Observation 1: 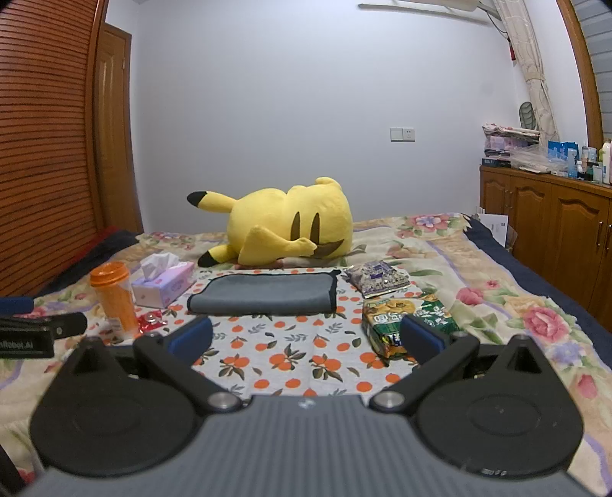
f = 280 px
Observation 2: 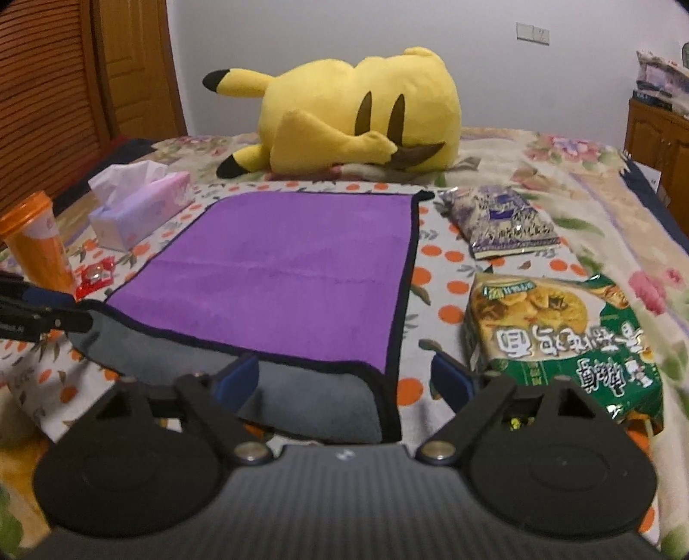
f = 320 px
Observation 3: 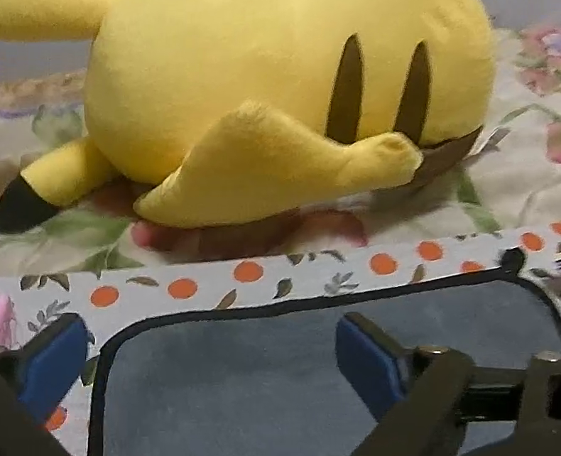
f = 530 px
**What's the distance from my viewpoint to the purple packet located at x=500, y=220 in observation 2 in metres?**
Roughly 0.315 metres.

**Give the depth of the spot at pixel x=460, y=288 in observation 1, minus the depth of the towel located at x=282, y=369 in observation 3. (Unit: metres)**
0.306 metres.

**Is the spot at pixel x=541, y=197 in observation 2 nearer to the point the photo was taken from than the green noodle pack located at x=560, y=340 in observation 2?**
No.

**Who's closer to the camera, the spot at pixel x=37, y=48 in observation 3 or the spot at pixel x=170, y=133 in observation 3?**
The spot at pixel x=170, y=133 in observation 3.

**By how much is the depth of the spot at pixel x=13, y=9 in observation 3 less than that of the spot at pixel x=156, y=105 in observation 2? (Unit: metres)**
1.053 metres.

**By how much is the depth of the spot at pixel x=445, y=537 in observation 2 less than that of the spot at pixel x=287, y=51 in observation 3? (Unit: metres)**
0.386 metres.

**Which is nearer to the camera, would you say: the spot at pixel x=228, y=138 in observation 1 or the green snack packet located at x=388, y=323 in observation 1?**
The green snack packet located at x=388, y=323 in observation 1.

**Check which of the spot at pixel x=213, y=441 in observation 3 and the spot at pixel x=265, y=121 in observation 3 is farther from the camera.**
The spot at pixel x=265, y=121 in observation 3.

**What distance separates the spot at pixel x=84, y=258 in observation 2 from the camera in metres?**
Roughly 0.374 metres.

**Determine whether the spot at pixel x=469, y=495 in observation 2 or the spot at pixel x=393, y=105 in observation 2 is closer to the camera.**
The spot at pixel x=469, y=495 in observation 2.

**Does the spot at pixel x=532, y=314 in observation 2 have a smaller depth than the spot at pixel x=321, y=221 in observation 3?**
Yes.

